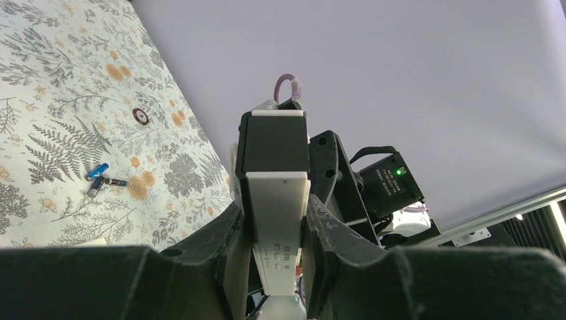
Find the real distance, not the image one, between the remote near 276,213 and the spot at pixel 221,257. Just about 3.8 cm.
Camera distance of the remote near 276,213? Around 10.3 cm.
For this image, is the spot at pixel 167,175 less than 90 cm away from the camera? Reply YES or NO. YES
